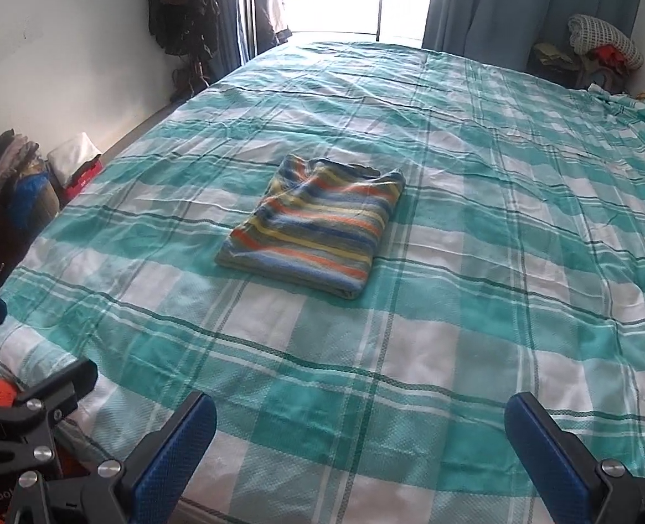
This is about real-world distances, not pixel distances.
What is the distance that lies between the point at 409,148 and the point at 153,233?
1.621 feet

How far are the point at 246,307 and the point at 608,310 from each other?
514mm

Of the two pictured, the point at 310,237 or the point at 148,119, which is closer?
the point at 310,237

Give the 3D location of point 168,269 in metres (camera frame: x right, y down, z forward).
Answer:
(-0.210, 0.006, 0.434)

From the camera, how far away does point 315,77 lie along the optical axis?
0.972m

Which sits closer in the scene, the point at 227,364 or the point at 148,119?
the point at 227,364

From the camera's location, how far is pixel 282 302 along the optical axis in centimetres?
38.7

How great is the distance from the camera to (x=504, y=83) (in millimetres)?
1073

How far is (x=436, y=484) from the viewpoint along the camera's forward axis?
0.802 feet

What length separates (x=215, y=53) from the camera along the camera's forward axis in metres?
2.010

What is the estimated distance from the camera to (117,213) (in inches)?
21.07

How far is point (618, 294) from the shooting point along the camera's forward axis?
396 mm

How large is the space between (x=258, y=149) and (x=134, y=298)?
377 millimetres

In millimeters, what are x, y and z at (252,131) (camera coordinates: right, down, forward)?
(-156, -286, 704)

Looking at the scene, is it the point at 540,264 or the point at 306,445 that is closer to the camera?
the point at 306,445

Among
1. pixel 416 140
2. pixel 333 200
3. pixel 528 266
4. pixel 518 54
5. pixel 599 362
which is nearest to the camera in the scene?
pixel 599 362

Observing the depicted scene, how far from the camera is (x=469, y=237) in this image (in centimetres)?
46.7

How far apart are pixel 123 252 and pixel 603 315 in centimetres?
72.9

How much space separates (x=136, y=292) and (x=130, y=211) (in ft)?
0.682

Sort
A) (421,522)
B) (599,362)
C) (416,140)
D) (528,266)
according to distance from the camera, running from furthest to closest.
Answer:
(416,140)
(528,266)
(599,362)
(421,522)

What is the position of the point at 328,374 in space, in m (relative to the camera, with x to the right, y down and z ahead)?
(0.004, 0.110, 0.323)

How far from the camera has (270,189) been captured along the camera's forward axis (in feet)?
1.734

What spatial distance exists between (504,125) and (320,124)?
1.617 ft
